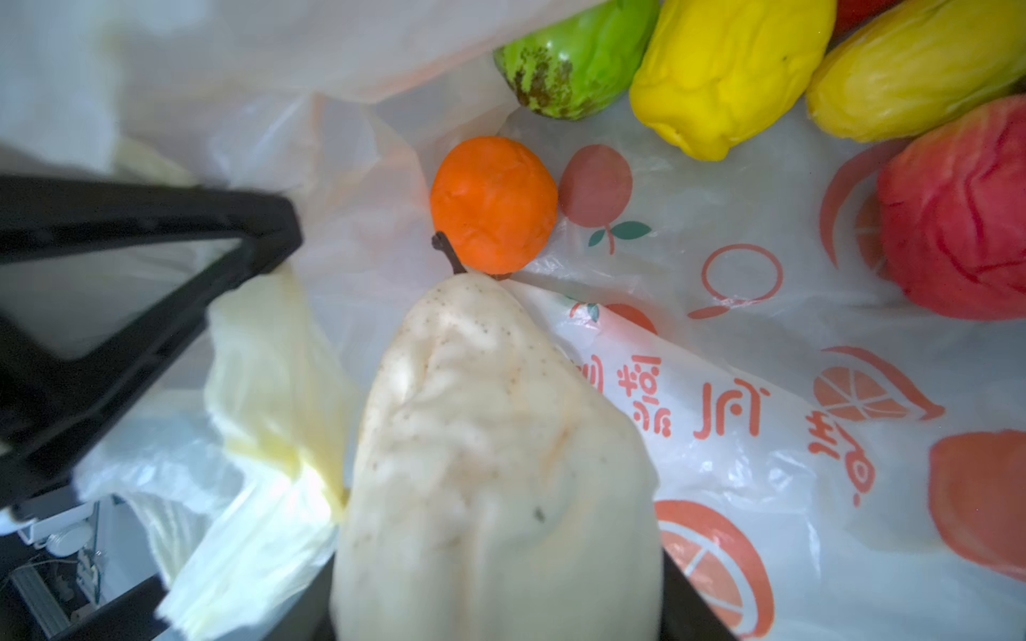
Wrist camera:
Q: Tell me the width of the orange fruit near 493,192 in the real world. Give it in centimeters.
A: 6.2 centimeters
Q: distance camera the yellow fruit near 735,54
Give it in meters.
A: 0.133 meters
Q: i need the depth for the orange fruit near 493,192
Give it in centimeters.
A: 18.5 centimeters
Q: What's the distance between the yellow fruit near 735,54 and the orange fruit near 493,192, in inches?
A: 4.3 inches
